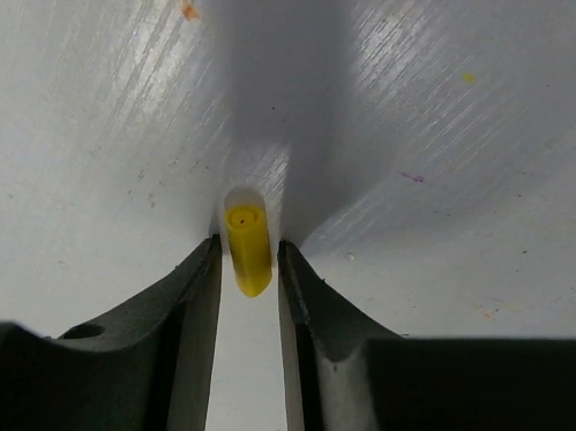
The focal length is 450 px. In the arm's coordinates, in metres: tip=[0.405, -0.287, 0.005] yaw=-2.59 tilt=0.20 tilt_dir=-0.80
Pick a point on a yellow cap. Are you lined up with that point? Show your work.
Yellow cap: at (245, 220)
Going straight down, the gripper lands at: (250, 249)
Error right in the picture ≈ -0.001 m
Error up in the picture ≈ 0.017 m
Picture right, in the arm's axes = (cos(yaw), sin(yaw)) = (cos(-2.59), sin(-2.59)) = (-0.852, -0.524)
Picture up, in the arm's axes = (-sin(yaw), cos(yaw)) = (0.524, -0.852)
Move = error right * picture right + error up * picture up = -0.001 * (-0.852, -0.524) + 0.017 * (0.524, -0.852) = (0.010, -0.014) m
Target = tip + move = (0.405, -0.287) + (0.010, -0.014) = (0.415, -0.301) m
Distance to move = sqrt(0.010^2 + (-0.014)^2) = 0.017 m
Lined up (within 0.02 m)? 0.017 < 0.02, so yes
